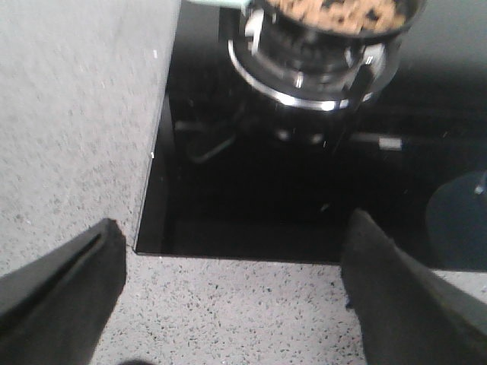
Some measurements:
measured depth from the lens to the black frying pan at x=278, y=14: 0.301 metres
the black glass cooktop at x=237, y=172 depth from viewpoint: 0.319 metres
